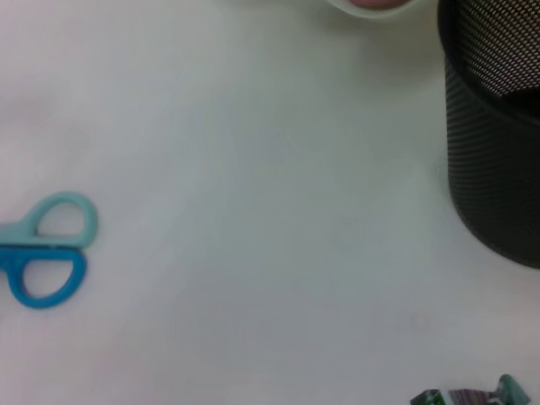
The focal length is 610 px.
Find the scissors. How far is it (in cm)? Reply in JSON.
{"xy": [23, 247], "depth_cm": 27.6}
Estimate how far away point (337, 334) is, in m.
0.236
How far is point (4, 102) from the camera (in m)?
0.328
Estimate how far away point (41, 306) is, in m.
0.263
